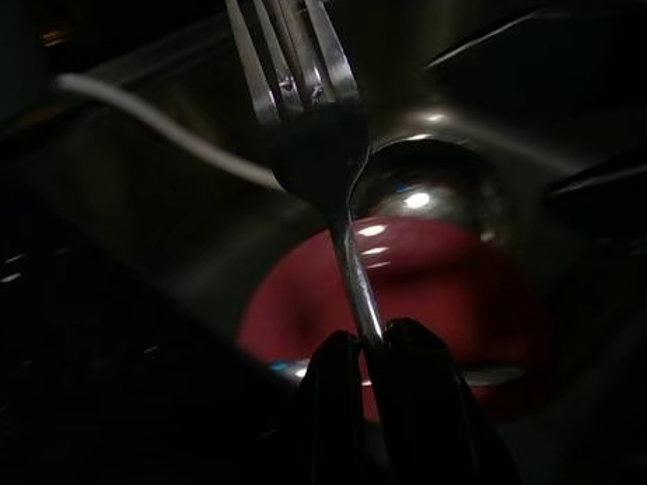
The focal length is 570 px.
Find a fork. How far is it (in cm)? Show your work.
Location: (303, 89)
Opposite edges: (271, 161), (368, 132)
Size in the image = √((368 - 271)² + (161 - 132)²) = 101 px
Real size ≈ 2.3 cm
Depth = focal length × real size / size in the image = 570 × 2.3 / 101 = 13.0 cm
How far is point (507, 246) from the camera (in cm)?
49.9
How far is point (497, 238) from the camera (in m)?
0.503
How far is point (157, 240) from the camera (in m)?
0.464
